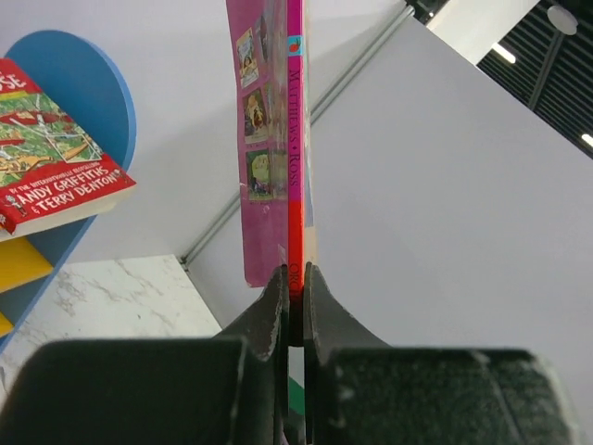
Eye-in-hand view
Report the depth value at the surface at (120, 380). Use centimeters. Roughly is fine.
About 3 cm
Figure out whether the surface at (487, 65) or the surface at (226, 69) is nearer the camera.
The surface at (226, 69)
Which sits closer to the camera, the surface at (158, 225) or the surface at (470, 43), in this frame?
The surface at (158, 225)
What's the depth of the surface at (198, 123) in this frame? Use centimeters. Roughly is fine.
About 75 cm
Depth estimate for the surface at (174, 144), please. Use centimeters. Roughly is fine.
About 75 cm
How far is the surface at (174, 144) from the surface at (487, 65)? Use centimeters. Roughly is fine.
About 341 cm
